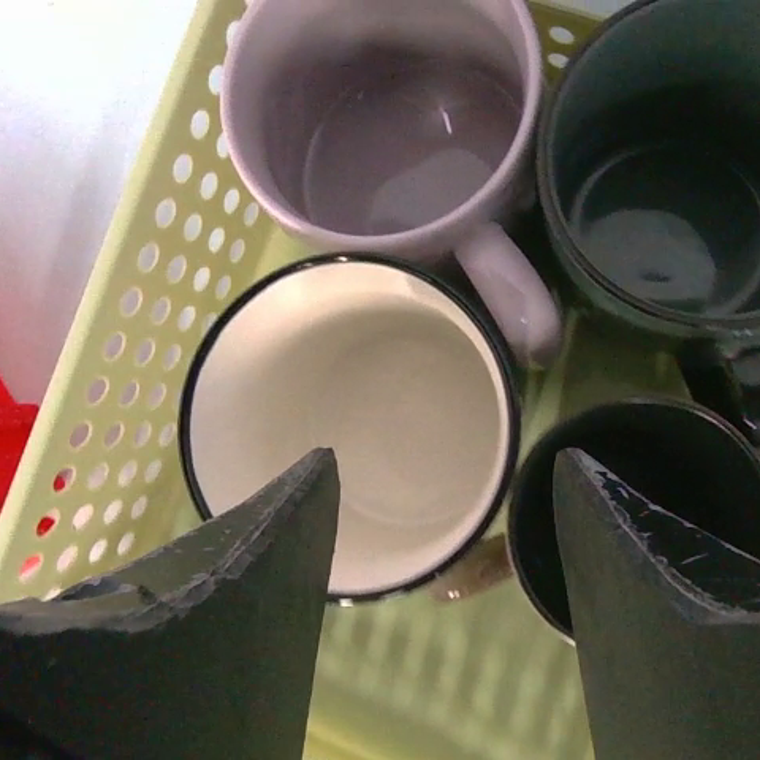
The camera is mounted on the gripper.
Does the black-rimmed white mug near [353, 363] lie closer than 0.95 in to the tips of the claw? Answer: No
